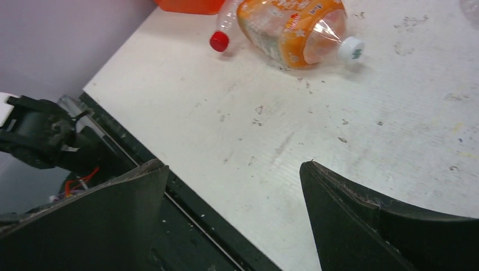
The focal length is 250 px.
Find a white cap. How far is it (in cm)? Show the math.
Pixel: (351, 47)
Edge pixels: (340, 44), (360, 55)
Size in pixels = sqrt((360 - 340)**2 + (55 - 44)**2) = 23 px
Physical size ~ 2.8 cm
Distance = focal length * physical size / size in pixels = 250 * 2.8 / 23 = 30.4 cm
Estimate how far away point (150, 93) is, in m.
0.48
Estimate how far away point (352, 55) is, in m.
0.29
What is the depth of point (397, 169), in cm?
24.8
